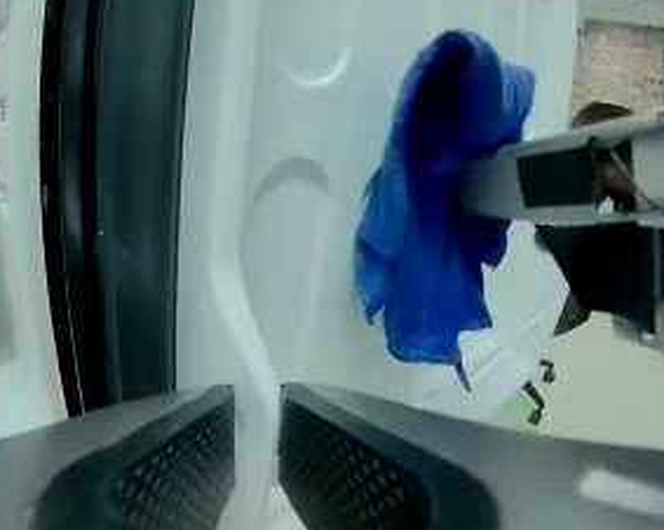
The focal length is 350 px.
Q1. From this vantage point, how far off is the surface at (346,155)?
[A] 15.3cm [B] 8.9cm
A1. [A]

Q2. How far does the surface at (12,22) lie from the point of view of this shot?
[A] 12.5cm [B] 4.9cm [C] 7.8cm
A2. [C]

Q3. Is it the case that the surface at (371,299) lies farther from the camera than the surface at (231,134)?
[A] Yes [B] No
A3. [A]

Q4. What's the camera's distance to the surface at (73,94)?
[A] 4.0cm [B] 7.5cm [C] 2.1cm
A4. [B]

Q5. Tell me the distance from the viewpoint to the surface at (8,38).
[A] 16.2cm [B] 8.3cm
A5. [B]

